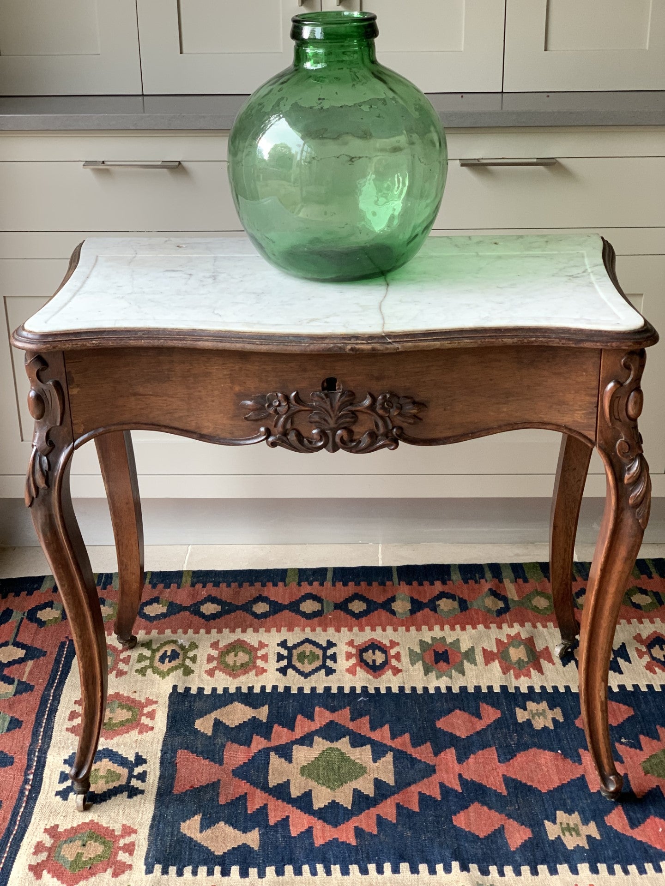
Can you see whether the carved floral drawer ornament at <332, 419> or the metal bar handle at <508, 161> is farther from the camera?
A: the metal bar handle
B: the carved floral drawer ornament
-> A
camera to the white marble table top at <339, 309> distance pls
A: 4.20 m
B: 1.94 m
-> B
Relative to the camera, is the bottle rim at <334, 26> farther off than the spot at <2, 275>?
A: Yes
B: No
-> B
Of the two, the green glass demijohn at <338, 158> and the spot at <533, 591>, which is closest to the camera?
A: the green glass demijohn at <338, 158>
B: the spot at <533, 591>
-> A
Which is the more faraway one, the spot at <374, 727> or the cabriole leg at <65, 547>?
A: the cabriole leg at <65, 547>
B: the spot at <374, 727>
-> B
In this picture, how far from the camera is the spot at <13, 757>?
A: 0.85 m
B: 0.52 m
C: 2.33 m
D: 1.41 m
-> C
